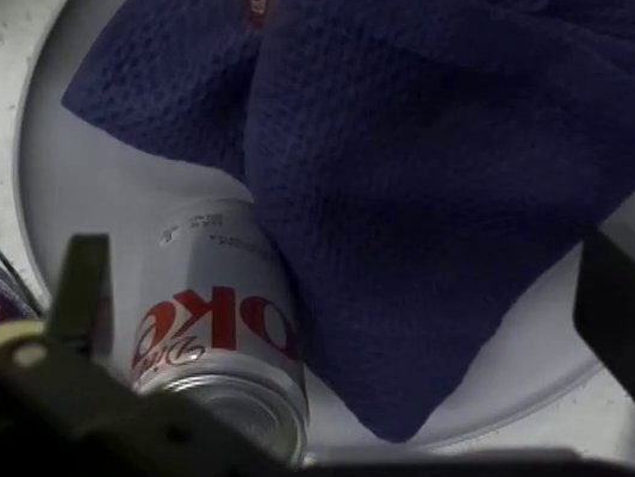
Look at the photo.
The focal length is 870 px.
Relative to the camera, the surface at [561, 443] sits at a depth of 43.2 centimeters.
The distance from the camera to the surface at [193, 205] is 33.7 centimeters.
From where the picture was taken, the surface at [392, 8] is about 26.4 centimeters away.
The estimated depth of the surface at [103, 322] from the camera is 13.2 centimeters.
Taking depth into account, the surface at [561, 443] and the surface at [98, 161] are 25.3 centimeters apart.
